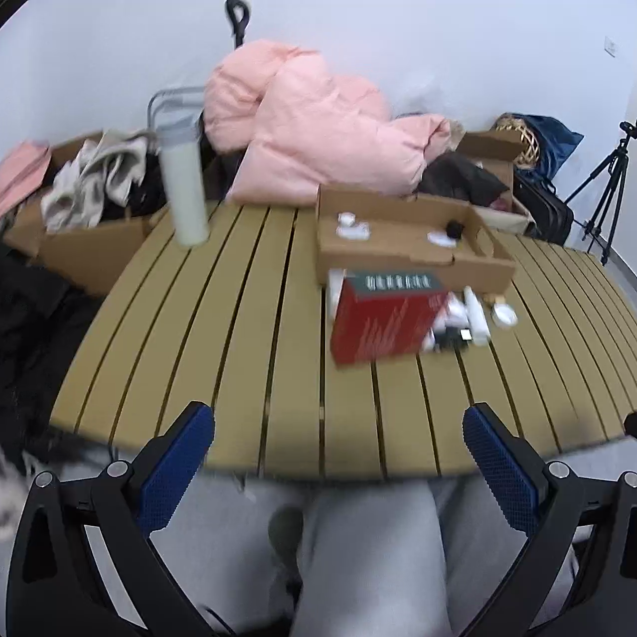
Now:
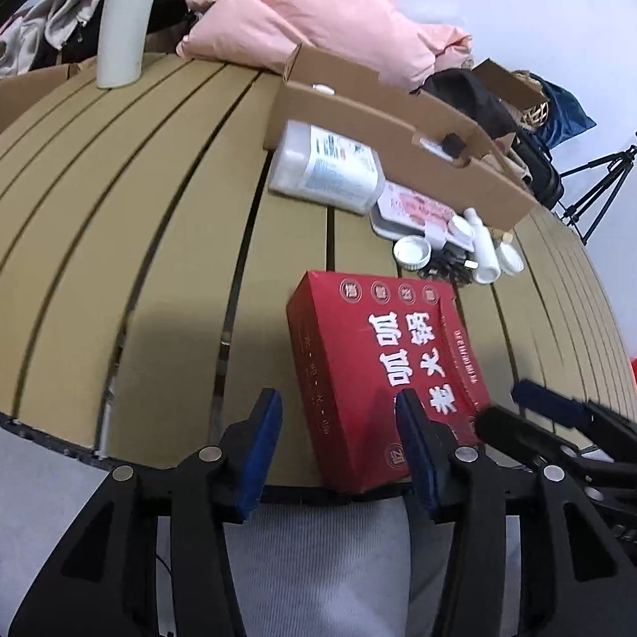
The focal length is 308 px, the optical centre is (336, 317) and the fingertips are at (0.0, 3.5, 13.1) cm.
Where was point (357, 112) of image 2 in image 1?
[370, 255]
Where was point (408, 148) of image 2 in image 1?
[410, 265]
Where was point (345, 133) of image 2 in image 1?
[367, 271]
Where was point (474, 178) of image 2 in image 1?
[462, 269]
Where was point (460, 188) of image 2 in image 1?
[454, 277]
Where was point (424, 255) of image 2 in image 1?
[431, 343]
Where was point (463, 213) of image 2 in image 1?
[462, 291]
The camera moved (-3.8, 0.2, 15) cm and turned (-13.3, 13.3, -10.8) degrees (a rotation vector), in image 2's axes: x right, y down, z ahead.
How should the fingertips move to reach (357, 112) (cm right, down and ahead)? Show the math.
Same point in image 1: (370, 255)
Lens distortion: too large to triangulate
Depth by eye: about 21.1 cm
Right of the camera: about 1.7 cm
Down from the camera: about -16.7 cm
Offset = (right, down, depth) - fingertips = (1.7, -16.7, 21.1) - (0.0, 3.5, 13.1) = (1.7, -20.2, 8.0) cm
Between the fingers? no
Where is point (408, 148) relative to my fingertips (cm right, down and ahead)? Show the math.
Same point in image 1: (410, 265)
Lens distortion: too large to triangulate
Depth by eye: about 24.1 cm
Right of the camera: about 6.5 cm
Down from the camera: about -15.1 cm
Offset = (right, down, depth) - fingertips = (6.5, -15.1, 24.1) - (0.0, 3.5, 13.1) = (6.5, -18.6, 11.0) cm
Between the fingers? no
